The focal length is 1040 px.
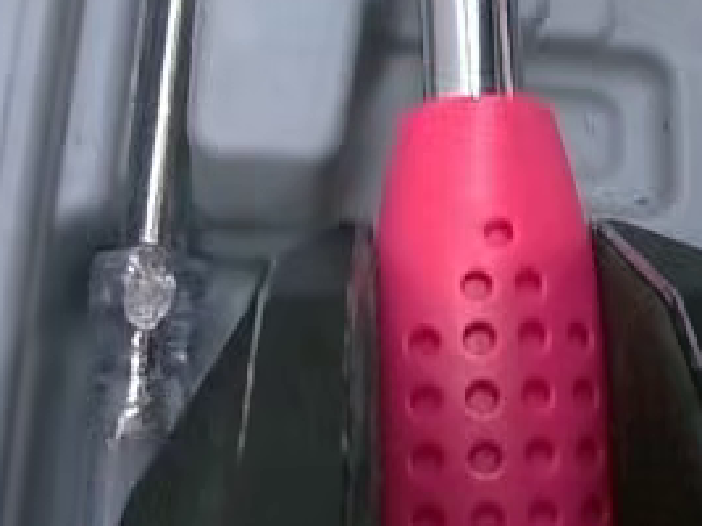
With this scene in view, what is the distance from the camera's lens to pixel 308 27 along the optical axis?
10.9 centimetres

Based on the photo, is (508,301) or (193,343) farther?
(193,343)

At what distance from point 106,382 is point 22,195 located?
0.022 meters

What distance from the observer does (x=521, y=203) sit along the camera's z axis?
0.299 feet

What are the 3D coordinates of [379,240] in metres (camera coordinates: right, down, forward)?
(0.003, -0.002, 0.097)

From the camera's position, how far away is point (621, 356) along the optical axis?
0.266ft

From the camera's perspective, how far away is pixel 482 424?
0.276 feet

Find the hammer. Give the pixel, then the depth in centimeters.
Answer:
[487,422], 8.4 centimeters

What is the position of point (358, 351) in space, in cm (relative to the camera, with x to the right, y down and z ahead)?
(0.1, 0.6, 7.1)

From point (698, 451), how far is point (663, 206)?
0.182 ft

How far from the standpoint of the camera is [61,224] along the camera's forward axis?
0.106m

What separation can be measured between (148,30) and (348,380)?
5.8 cm

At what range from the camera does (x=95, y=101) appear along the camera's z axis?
4.25 inches

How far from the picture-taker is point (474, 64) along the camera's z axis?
0.102 meters

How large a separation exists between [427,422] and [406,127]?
3.3 centimetres

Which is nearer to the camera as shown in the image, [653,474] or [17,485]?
[653,474]

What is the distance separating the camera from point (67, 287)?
0.352 ft

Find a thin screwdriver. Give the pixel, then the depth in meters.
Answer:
(164, 85), 0.110 meters

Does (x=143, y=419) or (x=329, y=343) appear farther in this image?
(x=143, y=419)
